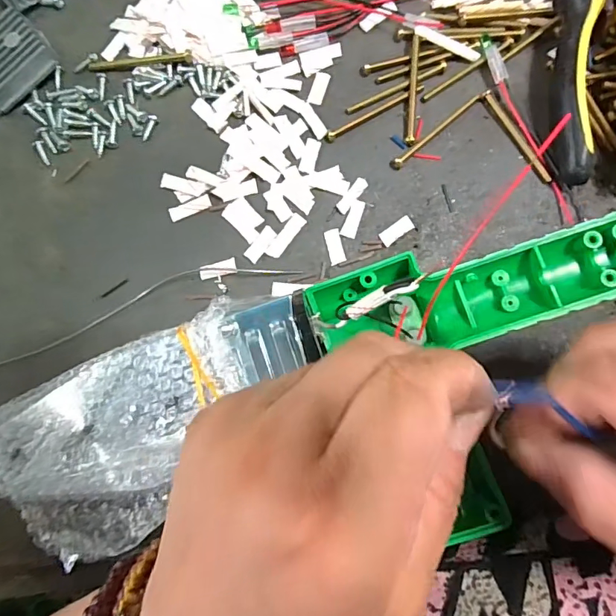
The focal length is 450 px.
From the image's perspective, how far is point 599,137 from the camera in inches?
8.42

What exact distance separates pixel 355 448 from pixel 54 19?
0.911ft

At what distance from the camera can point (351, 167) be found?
0.737 feet

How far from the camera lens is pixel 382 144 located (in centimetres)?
22.5

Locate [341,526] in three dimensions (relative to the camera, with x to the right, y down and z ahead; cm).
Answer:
(0.7, 4.6, 10.1)

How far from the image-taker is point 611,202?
0.21 metres

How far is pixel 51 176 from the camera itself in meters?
0.24

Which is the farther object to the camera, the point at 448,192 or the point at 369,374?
the point at 448,192

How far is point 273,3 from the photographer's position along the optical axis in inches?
9.03

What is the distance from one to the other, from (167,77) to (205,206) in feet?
0.24

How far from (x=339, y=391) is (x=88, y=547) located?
15.9 centimetres

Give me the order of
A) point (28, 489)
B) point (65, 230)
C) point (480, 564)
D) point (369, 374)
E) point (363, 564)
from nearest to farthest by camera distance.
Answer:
point (363, 564), point (369, 374), point (480, 564), point (28, 489), point (65, 230)

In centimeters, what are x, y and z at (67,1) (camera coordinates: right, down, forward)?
(-13.3, -17.0, 24.0)

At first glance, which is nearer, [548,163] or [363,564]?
[363,564]

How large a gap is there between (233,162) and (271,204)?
29 millimetres

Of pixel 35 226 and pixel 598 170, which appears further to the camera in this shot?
pixel 35 226

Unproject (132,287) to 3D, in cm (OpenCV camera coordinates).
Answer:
(-8.7, -1.1, 23.0)

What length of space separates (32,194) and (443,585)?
261mm

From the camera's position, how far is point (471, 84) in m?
0.23

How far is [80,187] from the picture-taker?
23.6cm

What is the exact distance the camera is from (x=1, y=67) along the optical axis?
0.23 meters

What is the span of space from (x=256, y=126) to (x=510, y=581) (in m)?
0.23

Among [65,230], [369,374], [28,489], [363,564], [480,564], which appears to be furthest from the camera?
[65,230]
